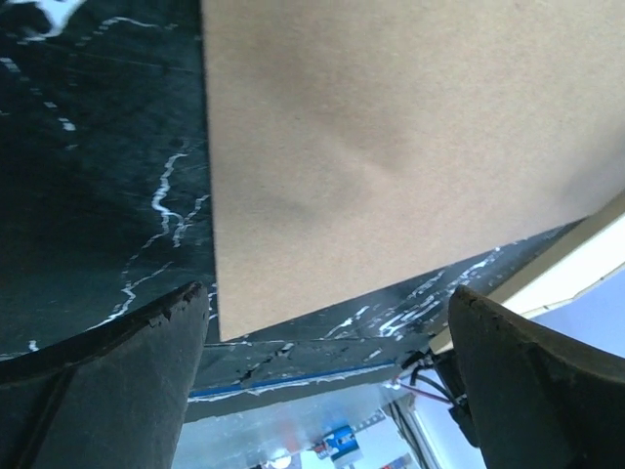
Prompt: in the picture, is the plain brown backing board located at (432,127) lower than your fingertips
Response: no

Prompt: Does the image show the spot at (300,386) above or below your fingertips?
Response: below

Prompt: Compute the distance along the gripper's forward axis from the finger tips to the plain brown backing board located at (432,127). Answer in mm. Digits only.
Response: 41

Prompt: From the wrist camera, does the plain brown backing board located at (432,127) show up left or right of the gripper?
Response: right

